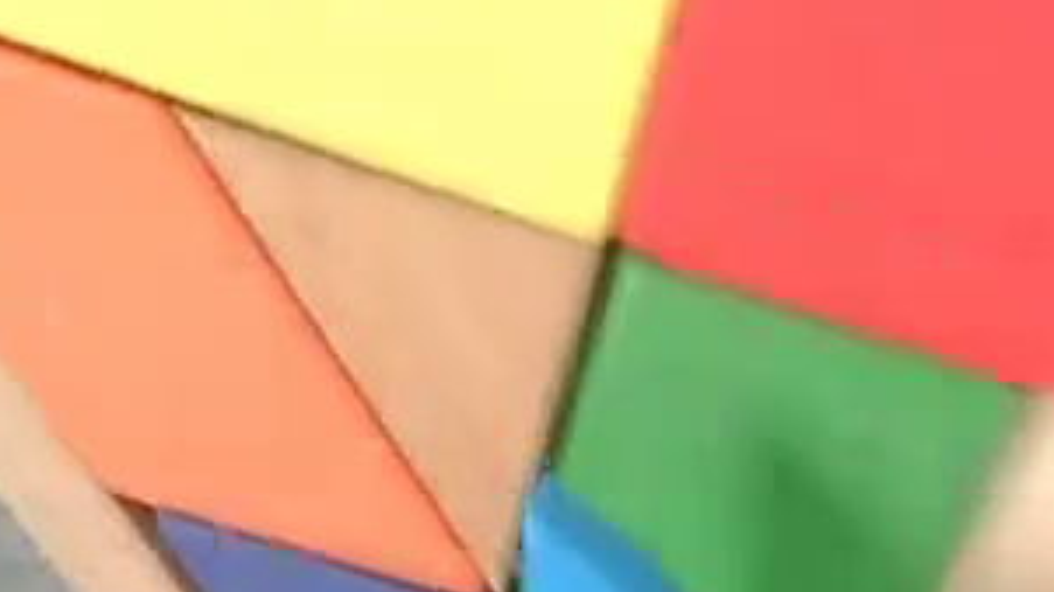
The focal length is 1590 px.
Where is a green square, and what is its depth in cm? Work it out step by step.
Position in the image: (793, 460)
Opposite edges: (567, 420), (949, 559)
Apparent span = √((949 - 567)² + (559 - 420)²) = 407 px
Real span ≈ 3.7 cm
Depth = focal length · real span / apparent span = 1590 · 3.7 / 407 = 14.5 cm
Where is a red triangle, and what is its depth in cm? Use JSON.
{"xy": [964, 127], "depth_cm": 12.7}
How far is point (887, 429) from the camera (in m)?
0.141
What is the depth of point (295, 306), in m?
0.138
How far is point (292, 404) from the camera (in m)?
0.142
